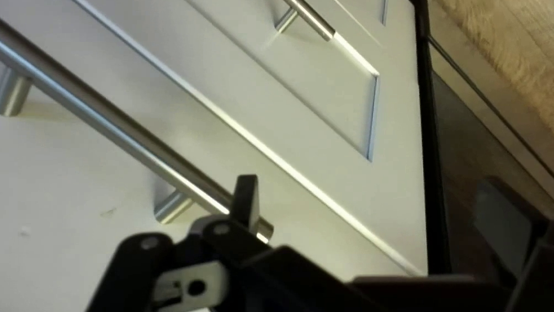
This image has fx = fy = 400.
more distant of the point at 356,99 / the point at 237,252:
the point at 356,99
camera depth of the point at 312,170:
28.1 centimetres
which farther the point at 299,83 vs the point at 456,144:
the point at 456,144
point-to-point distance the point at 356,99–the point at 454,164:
14.2 centimetres
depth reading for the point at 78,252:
16.0 centimetres
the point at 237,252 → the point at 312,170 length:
17.9 centimetres
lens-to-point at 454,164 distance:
44.0 centimetres
